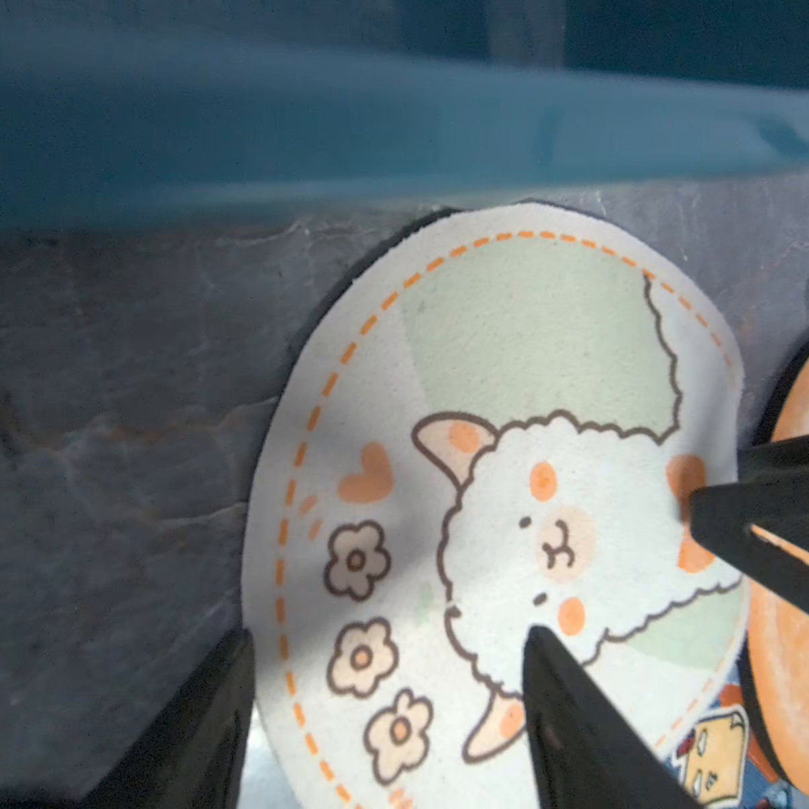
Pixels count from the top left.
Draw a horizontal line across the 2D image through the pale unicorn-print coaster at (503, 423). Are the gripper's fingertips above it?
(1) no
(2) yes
1
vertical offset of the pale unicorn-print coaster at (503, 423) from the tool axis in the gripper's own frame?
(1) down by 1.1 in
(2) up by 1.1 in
2
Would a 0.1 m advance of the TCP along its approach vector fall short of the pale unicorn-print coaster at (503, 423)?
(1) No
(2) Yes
1
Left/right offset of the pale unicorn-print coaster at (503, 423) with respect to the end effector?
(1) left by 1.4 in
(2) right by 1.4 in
2
